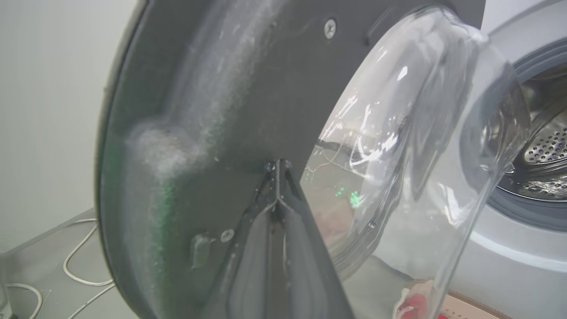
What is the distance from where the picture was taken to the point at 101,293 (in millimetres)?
577

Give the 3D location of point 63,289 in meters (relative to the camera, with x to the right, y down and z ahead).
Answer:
(-0.631, 0.393, 0.579)

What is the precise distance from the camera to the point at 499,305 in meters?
0.472

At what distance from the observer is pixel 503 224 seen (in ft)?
1.372

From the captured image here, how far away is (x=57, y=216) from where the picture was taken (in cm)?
77.0

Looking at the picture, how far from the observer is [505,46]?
0.322m

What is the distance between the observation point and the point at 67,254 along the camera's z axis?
678 mm

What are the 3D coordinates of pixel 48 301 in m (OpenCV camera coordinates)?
(-0.649, 0.412, 0.549)

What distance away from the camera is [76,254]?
0.681 meters

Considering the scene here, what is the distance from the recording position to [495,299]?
47.2cm

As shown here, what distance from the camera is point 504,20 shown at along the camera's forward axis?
301 millimetres
